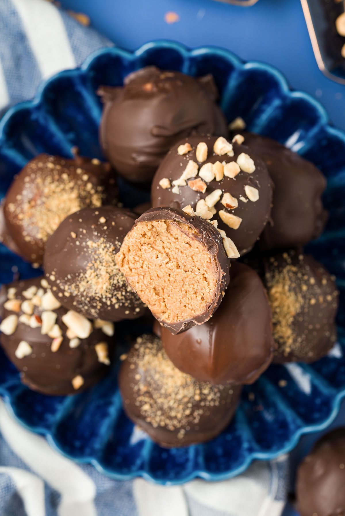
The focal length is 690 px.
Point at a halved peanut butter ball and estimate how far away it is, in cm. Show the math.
Pixel: (177, 266)
Edge pixels: (149, 209), (204, 322)
Span in the image = √((204 − 149)² + (322 − 209)²) = 126 px
True span ≈ 3.3 cm
Distance from the camera = focal length × true span ÷ span in the image = 690 × 3.3 ÷ 126 = 18.1 cm
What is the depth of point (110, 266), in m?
0.199
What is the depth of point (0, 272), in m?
0.252
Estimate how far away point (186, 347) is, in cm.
19.8
